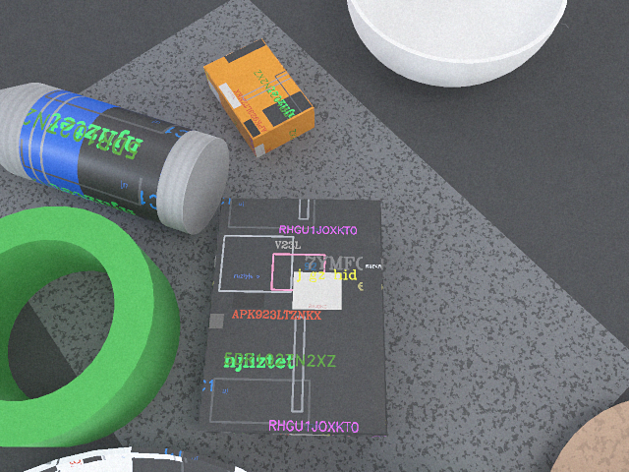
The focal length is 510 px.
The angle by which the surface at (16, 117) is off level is 15 deg.
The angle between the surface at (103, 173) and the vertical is 46 deg.
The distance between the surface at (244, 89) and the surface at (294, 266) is 12.3 centimeters.
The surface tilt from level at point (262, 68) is 0 deg.
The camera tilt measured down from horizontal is 67 deg.
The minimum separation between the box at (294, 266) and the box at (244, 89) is 4.3 centimeters.
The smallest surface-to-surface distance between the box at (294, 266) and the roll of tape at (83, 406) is 2.2 centimeters.
